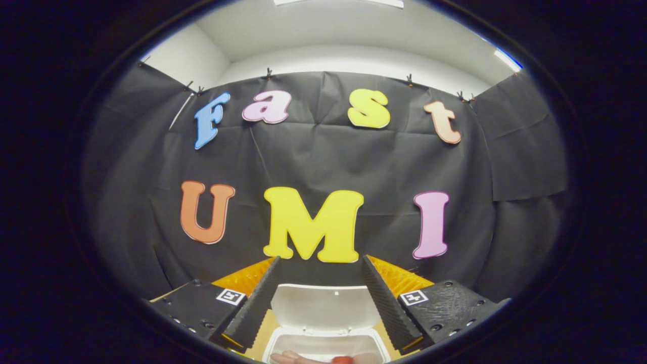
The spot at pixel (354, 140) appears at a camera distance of 23.5 inches.
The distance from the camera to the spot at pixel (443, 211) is 20.0 inches.
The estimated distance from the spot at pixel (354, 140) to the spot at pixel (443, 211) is 19.1 inches.
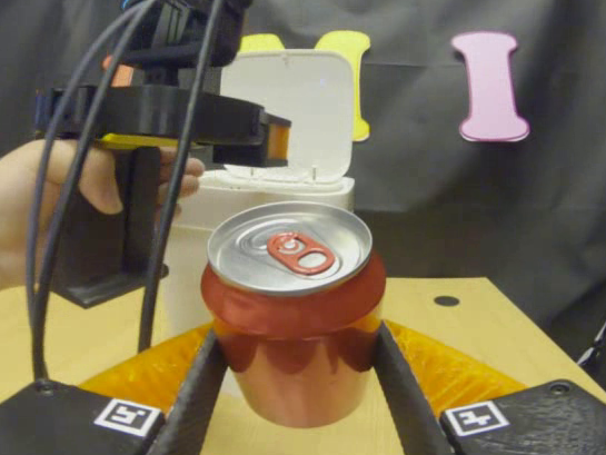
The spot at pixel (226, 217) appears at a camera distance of 12.4 inches.
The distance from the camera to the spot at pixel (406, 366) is 4.2 inches.
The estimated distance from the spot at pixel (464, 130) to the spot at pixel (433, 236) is 11.2 inches.
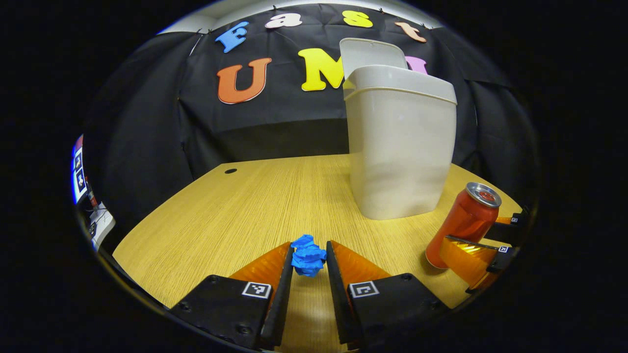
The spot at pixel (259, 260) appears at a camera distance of 4.1 inches.
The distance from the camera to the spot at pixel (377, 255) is 7.5 inches.
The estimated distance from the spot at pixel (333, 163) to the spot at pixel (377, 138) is 14.7 inches.
